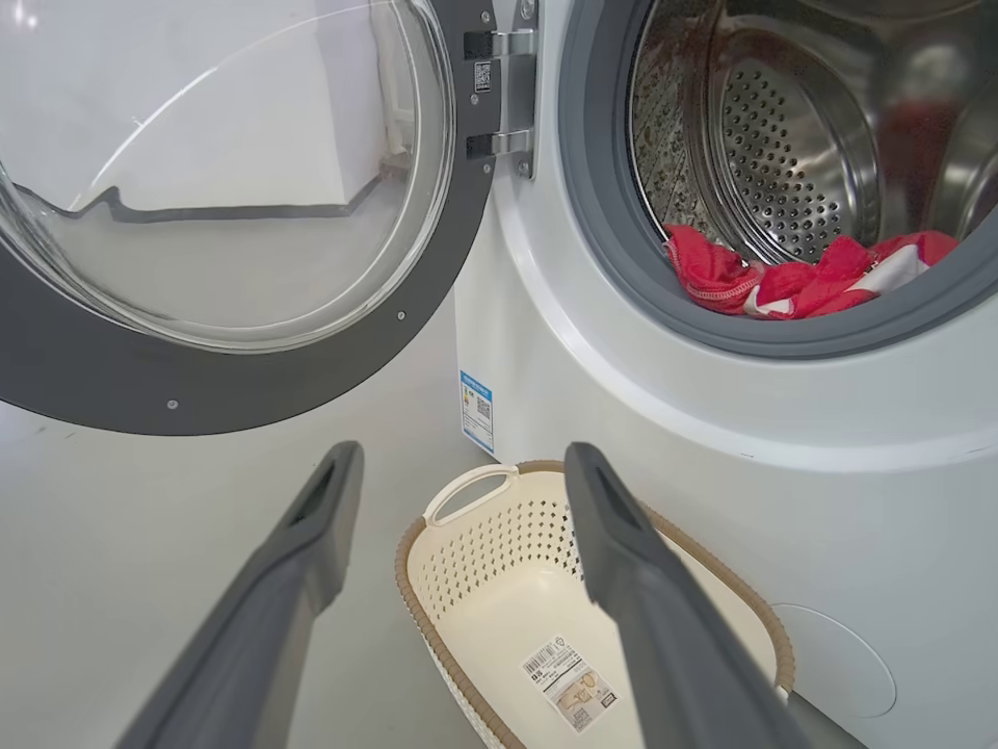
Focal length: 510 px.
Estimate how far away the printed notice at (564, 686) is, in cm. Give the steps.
Real size ≈ 5.3 cm
Edge pixels: (549, 700), (588, 666)
Apparent size = √((588 − 549)² + (700 − 666)²) = 52 px
Distance = focal length × real size / apparent size = 510 × 5.3 / 52 = 52.0 cm
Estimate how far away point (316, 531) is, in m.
0.086
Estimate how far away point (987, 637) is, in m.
0.307
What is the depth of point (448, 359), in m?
1.029
